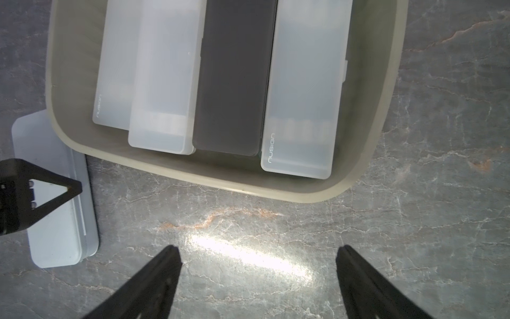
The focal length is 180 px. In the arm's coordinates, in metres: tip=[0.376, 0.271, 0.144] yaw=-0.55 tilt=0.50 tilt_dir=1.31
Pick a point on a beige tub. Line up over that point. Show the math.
Beige tub: at (221, 182)
Spot straight below the gripper: (272, 201)
Error right in the picture ≈ -0.044 m
Error up in the picture ≈ 0.028 m
Picture right, in the arm's axes = (cos(yaw), sin(yaw)) = (cos(-0.55), sin(-0.55)) = (0.853, -0.523)
Picture up, in the arm's axes = (-sin(yaw), cos(yaw)) = (0.523, 0.853)
Move = error right × picture right + error up × picture up = -0.044 × (0.853, -0.523) + 0.028 × (0.523, 0.853) = (-0.023, 0.047) m
Target = tip + move = (0.376, 0.271) + (-0.023, 0.047) = (0.353, 0.318) m
Length of the move = √((-0.023)² + 0.047²) = 0.052 m
Lined up already (within 0.02 m)? 0.052 ≥ 0.02, so no
